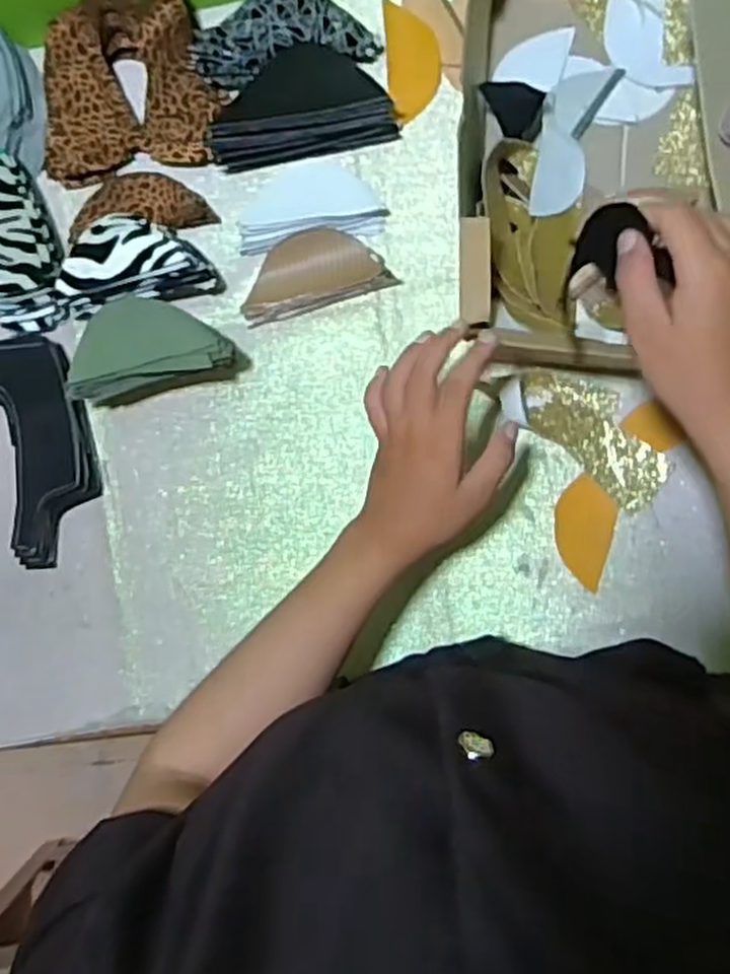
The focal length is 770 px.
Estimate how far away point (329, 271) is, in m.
0.624
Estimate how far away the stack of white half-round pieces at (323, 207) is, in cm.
63.6
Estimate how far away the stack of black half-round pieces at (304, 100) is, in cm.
62.3
